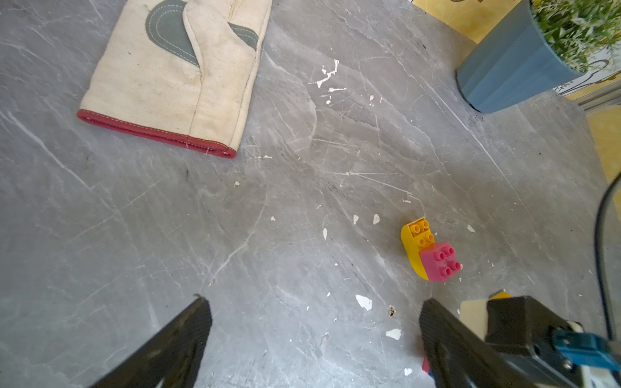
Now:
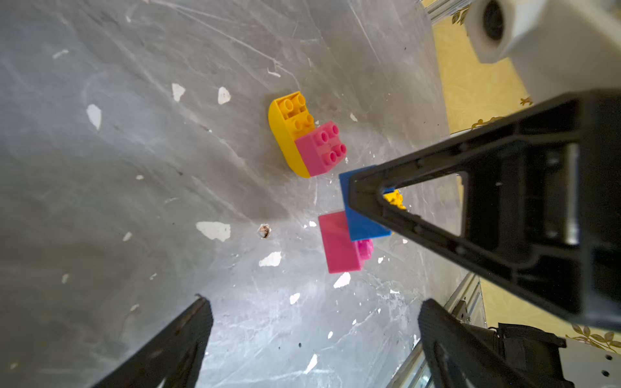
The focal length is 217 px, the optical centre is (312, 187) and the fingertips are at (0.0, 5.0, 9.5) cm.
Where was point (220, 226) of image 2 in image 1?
[367, 300]
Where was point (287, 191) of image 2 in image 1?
[408, 285]
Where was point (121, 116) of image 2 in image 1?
[333, 233]
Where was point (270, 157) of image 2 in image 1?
[399, 258]
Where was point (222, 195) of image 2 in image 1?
[370, 281]
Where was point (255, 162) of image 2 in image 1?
[390, 261]
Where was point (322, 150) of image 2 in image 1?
[440, 264]
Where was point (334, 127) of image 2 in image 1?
[451, 249]
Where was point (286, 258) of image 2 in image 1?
[404, 336]
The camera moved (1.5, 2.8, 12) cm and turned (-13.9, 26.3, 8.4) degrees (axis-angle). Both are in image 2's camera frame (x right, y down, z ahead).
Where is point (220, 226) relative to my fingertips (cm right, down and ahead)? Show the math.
Same point in image 1: (367, 300)
Lens distortion: small
Corrected for the turn = (367, 300) rotated by (13.9, -26.3, -8.4) degrees = (276, 236)
Parallax in x = 276 - 220 = 56 px
Pixels from centre = 276 - 312 = -36 px
Depth = (focal length · move right - pixels from centre · move ahead) / parallax = (217 · 1.5 - (-36) · 12) / 56 = (325.5 - (-432)) / 56 = 757.5 / 56 = 13.5 cm
Right of the camera = (x - centre x) · depth / focal length = (220 - 312) · 13.5 / 217 = -5.7 cm
Down from the camera = (y - centre y) · depth / focal length = (226 - 187) · 13.5 / 217 = 2.4 cm
Offset = (right, down, depth) - fingertips = (-5.7, 2.4, 13.5) - (0.0, 5.0, 9.5) = (-5.7, -2.6, 4.0) cm
If I closed now, would that point be between the fingertips? no
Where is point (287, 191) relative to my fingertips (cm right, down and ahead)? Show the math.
Same point in image 1: (408, 285)
Lens distortion: small, but non-square pixels can throw off triangulation
Depth ≈ 18.6 cm
Right of the camera = (x - centre x) · depth / focal length = (287 - 312) · 18.6 / 217 = -2.1 cm
Down from the camera = (y - centre y) · depth / focal length = (191 - 187) · 18.6 / 217 = 0.3 cm
Offset = (right, down, depth) - fingertips = (-2.1, 0.3, 18.6) - (0.0, 5.0, 9.5) = (-2.1, -4.7, 9.1) cm
If I closed now, would that point be between the fingertips? no
